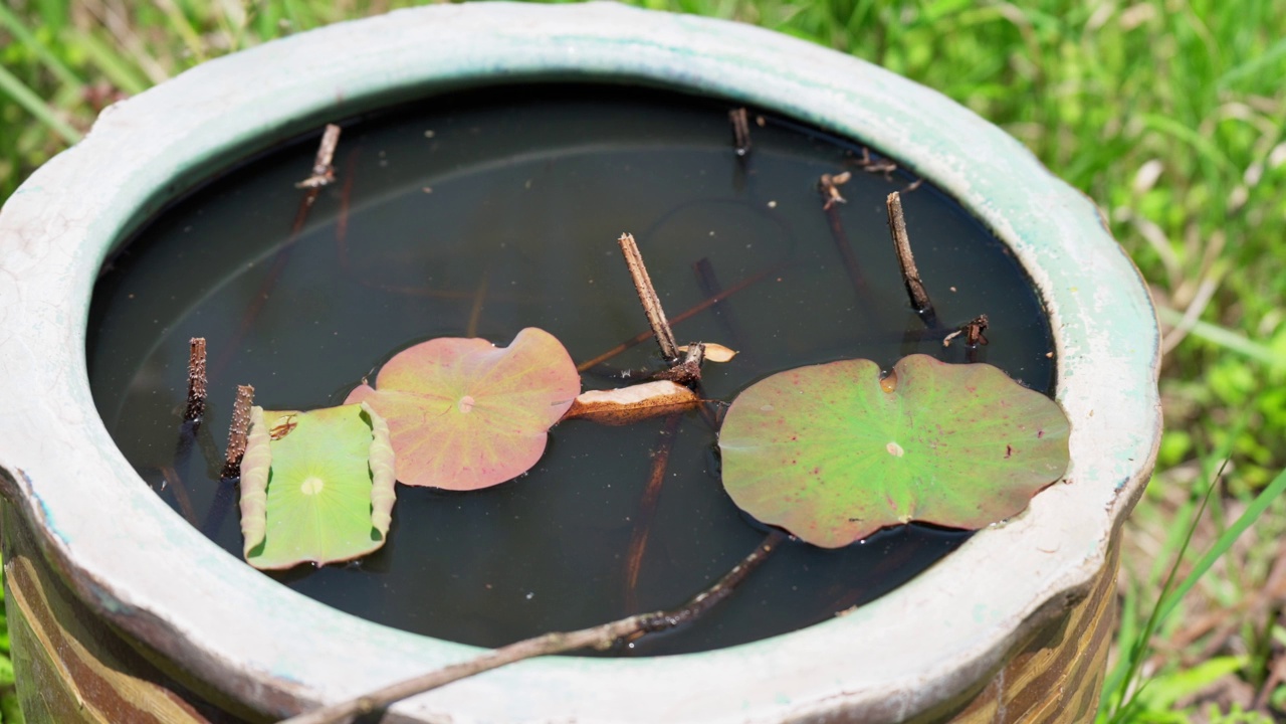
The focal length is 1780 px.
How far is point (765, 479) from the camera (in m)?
0.85
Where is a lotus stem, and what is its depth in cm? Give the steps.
Pixel: (648, 298)
Edge pixels: (623, 233), (673, 361)
Span in the image = sqrt((673 - 623)**2 + (361 - 233)**2) = 137 px
True span ~ 7.1 cm
Distance from the camera = focal length * true span / span in the image = 1780 * 7.1 / 137 = 92.2 cm
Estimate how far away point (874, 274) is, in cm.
99.9
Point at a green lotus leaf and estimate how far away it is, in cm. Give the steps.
Pixel: (889, 447)
Edge pixels: (721, 453), (1066, 439)
Span in the image = sqrt((1066 - 721)**2 + (453 - 439)**2) = 345 px
True span ~ 16.8 cm
Distance from the camera = focal length * true span / span in the image = 1780 * 16.8 / 345 = 86.7 cm
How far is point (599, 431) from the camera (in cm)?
90.0
